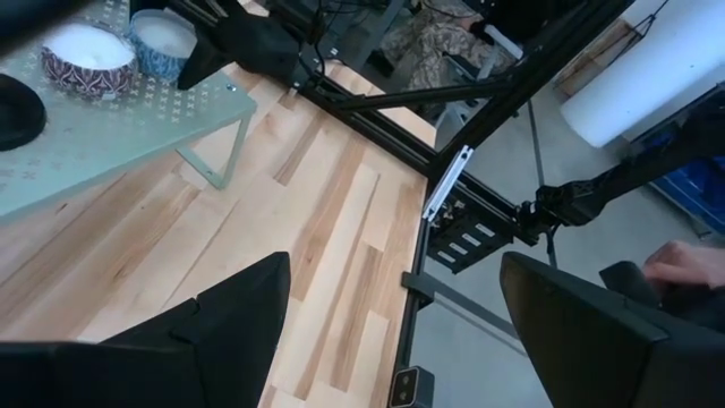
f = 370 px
L/R of the small blue-rimmed white candle cup at pixel [162, 35] w.r.t. gripper: left
the small round bowl at pixel [88, 62] along-axis offset from the fingertips: 20.7 centimetres
the small round bowl at pixel [88, 62] left-right offset from the gripper axis: left: 22.6 centimetres
